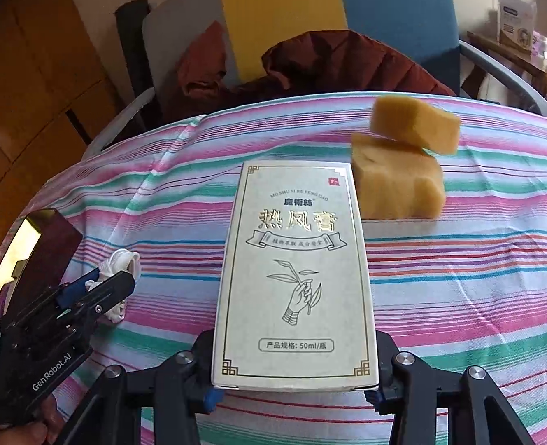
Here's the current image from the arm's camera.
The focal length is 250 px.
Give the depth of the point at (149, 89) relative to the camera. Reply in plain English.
In this image, the depth of the point at (149, 89) is roughly 33.1 in.
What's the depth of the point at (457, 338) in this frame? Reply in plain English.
The point at (457, 338) sits 3.9 in from the camera.
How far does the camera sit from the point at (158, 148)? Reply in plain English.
The camera sees the point at (158, 148) at a depth of 12.9 in.
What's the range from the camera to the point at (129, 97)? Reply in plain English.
The point at (129, 97) is at a depth of 45.6 in.
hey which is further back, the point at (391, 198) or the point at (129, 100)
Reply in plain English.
Checking the point at (391, 198) against the point at (129, 100), the farther from the camera turns out to be the point at (129, 100).
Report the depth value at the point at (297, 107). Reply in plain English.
Measured from the camera, the point at (297, 107) is 11.4 in away.
